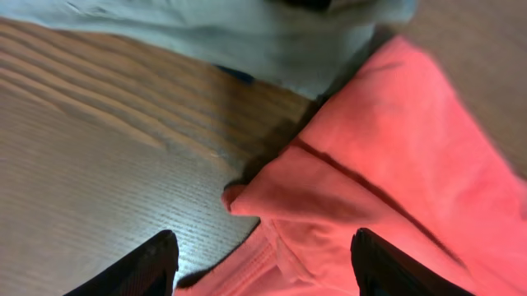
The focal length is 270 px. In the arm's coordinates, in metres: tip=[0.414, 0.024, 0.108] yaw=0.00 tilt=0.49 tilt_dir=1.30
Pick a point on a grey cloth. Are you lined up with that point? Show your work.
Grey cloth: at (246, 33)
Spot straight below the gripper: (246, 200)
Error right in the image: about -0.003 m
Error up in the image: about 0.104 m
Image right, in the arm's axes = (cos(yaw), sin(yaw)) = (cos(0.00), sin(0.00)) = (1.000, 0.000)
Image up, in the arm's axes = (-sin(yaw), cos(yaw)) = (0.000, 1.000)
Move = error right * image right + error up * image up = -0.003 * (1.000, 0.000) + 0.104 * (0.000, 1.000) = (-0.003, 0.104) m
Goal = tip + move = (0.414, 0.024) + (-0.003, 0.104) = (0.411, 0.128) m
Length of the move = sqrt((-0.003)^2 + 0.104^2) = 0.104 m
Lined up (within 0.02 m)? 0.104 >= 0.02, so no
